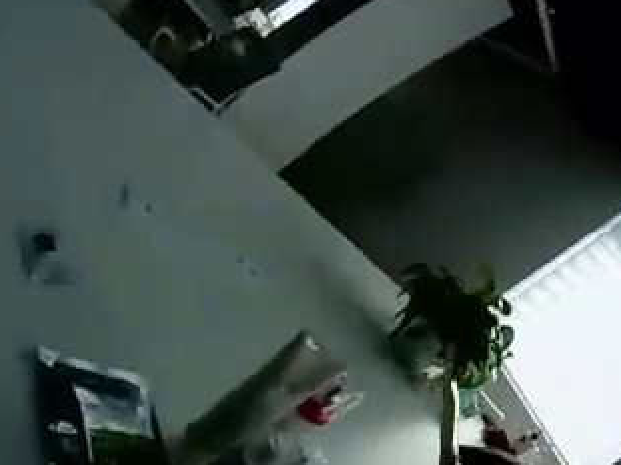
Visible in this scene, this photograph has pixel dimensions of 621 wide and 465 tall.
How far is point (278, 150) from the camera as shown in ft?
10.737

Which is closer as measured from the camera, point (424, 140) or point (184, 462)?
point (184, 462)

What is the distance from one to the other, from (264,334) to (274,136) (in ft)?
8.917

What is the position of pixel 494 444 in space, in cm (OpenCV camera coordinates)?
(64.2, 77.4, 129.1)

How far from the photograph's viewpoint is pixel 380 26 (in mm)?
2763

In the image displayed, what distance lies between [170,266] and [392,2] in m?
2.772

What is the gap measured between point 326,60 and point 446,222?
1488 millimetres

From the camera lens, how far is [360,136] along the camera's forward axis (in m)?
3.951

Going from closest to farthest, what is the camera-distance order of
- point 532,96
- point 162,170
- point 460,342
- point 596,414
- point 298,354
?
point 298,354
point 162,170
point 460,342
point 596,414
point 532,96

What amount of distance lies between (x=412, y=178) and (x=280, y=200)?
94.71 inches

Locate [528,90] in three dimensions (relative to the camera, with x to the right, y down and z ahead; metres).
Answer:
(1.798, -1.317, 3.207)

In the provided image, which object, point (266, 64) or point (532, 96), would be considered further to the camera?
point (532, 96)

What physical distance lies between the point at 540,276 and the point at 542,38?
201.8 cm

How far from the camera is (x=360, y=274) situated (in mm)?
1421

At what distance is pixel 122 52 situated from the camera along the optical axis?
81.4 centimetres

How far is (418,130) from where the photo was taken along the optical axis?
3601mm

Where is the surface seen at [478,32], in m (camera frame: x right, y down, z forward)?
(1.194, -1.634, 2.901)

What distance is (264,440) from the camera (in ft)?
0.910

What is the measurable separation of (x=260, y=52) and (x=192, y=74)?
380 millimetres

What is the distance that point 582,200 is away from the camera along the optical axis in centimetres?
248.4

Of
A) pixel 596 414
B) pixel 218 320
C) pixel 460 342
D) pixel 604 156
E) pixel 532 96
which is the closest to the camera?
pixel 218 320

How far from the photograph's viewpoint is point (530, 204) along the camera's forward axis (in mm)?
2696

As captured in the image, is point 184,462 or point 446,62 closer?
point 184,462
